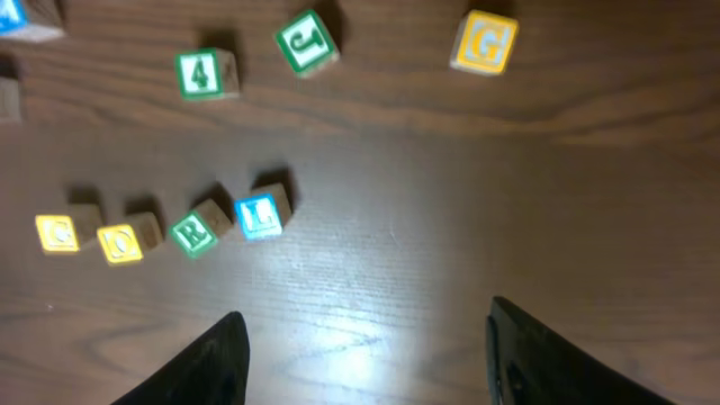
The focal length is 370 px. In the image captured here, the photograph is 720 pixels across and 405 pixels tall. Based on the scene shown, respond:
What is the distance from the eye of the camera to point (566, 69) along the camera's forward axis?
25.1 centimetres

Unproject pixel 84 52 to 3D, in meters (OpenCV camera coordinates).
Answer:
(-0.206, -0.112, 0.274)

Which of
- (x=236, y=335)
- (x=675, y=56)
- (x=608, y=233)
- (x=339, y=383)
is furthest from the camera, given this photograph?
(x=339, y=383)

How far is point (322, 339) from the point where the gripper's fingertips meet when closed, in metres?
0.253

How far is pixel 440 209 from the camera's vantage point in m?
0.286

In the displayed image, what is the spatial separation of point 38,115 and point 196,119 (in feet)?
0.432

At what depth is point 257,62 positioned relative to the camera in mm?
266

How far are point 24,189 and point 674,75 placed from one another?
512 mm

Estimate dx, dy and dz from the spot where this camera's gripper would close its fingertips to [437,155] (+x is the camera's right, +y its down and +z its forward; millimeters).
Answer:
(61, -69, 180)

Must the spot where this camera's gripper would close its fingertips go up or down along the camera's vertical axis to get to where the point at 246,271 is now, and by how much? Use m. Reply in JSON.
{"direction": "down", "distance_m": 0.027}

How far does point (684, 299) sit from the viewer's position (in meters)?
0.291

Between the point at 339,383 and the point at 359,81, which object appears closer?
the point at 359,81

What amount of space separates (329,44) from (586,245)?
24.6 centimetres

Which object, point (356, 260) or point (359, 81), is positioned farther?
point (356, 260)

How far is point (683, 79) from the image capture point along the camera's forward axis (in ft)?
0.810

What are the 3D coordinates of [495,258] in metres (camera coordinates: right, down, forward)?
(0.112, 0.046, 0.294)

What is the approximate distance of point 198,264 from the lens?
318 millimetres

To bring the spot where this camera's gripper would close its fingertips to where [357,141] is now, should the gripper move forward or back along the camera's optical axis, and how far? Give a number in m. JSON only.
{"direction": "forward", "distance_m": 0.182}

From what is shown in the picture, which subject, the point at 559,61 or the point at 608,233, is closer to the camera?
the point at 559,61

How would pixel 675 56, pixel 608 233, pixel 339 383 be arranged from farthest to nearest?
pixel 339 383 → pixel 608 233 → pixel 675 56

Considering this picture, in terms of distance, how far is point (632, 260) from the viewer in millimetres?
286

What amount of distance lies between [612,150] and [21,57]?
45.0cm

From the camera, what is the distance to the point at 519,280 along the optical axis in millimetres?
298

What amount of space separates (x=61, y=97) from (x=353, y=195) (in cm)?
24.3

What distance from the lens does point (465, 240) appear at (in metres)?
0.292

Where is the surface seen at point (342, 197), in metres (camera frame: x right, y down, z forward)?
(-0.011, -0.003, 0.290)

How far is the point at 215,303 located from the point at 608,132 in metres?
0.345
